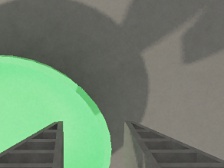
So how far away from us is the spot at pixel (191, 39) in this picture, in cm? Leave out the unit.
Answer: 19.6
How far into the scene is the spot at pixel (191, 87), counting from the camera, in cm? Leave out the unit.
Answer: 20.9
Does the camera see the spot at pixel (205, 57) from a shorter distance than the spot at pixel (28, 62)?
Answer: Nope.
